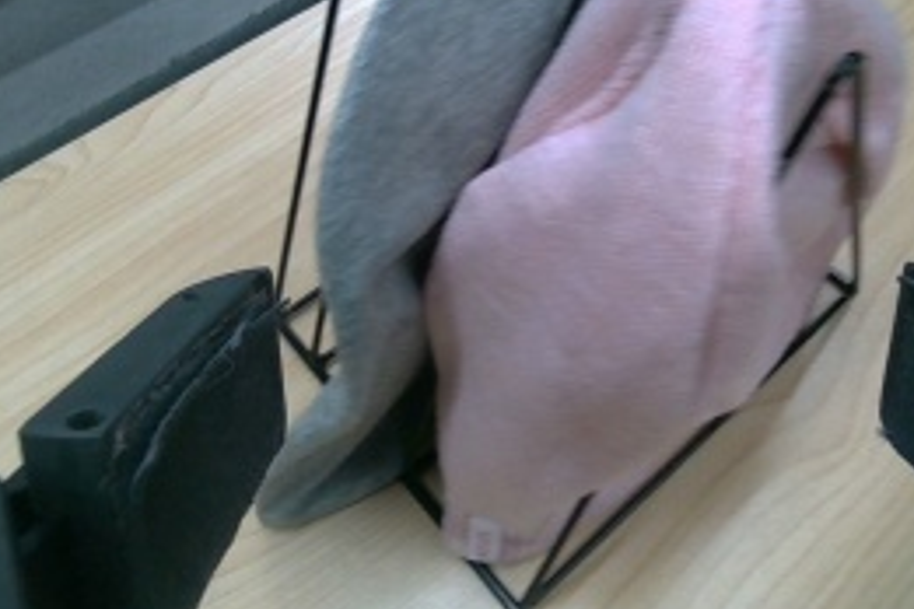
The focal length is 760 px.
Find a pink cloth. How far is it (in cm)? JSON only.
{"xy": [632, 267], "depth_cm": 14.2}
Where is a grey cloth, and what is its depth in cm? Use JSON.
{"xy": [474, 1], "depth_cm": 16.7}
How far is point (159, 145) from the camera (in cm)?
39.5
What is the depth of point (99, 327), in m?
0.33
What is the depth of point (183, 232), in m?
0.36
